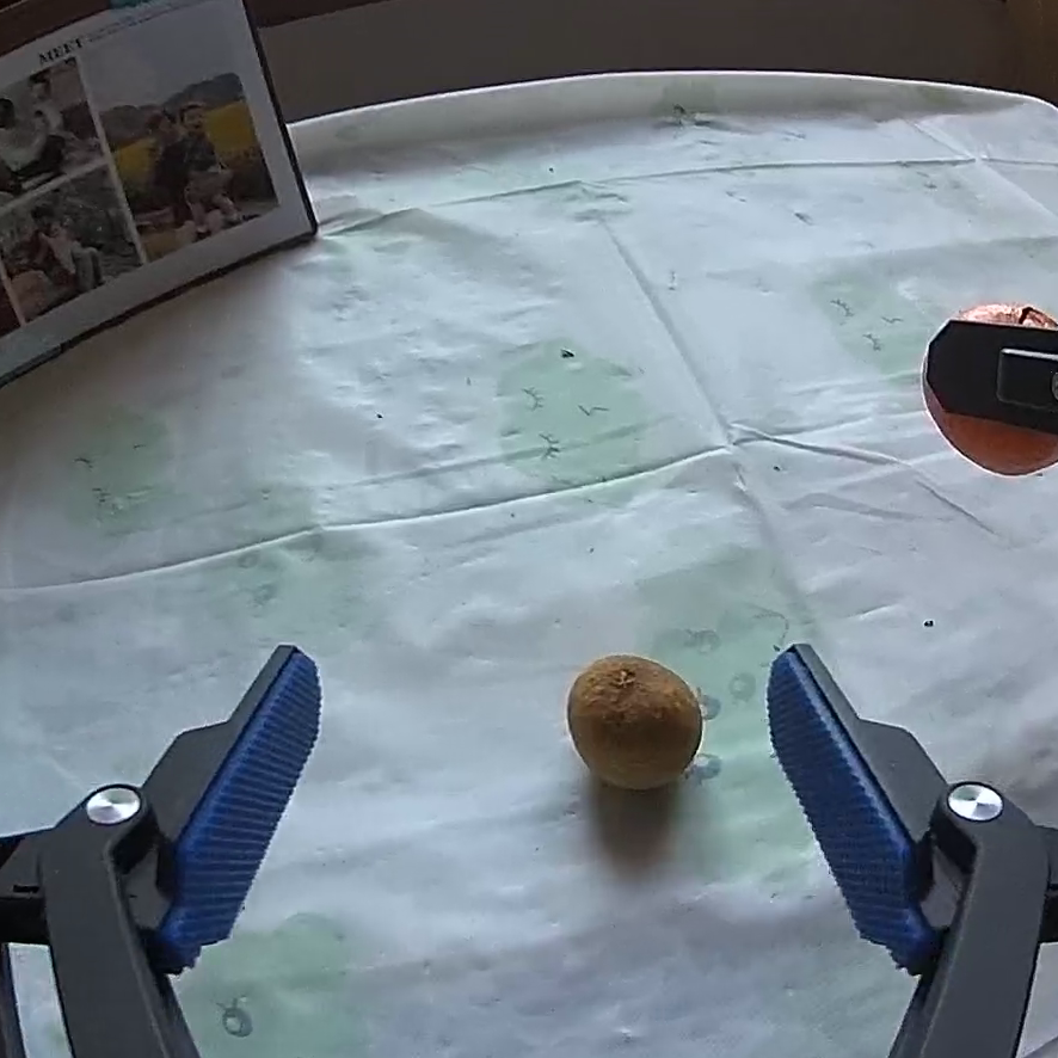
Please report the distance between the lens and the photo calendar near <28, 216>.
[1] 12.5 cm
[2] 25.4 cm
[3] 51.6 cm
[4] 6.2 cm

[2]

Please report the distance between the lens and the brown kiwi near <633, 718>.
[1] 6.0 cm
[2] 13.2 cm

[2]

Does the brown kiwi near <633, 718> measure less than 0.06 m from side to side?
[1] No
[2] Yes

[2]

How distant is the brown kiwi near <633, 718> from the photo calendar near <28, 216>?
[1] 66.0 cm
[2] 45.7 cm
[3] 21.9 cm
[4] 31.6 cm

[4]

